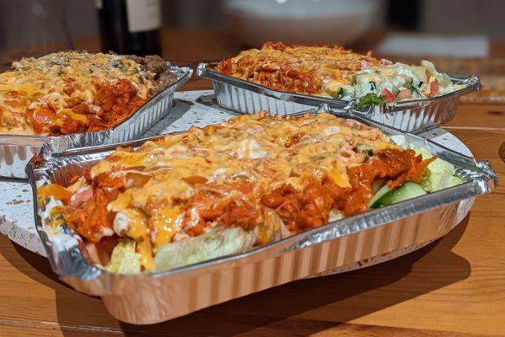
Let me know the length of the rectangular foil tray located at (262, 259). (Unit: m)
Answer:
0.210m
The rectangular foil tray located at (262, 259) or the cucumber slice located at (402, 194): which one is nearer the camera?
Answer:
The rectangular foil tray
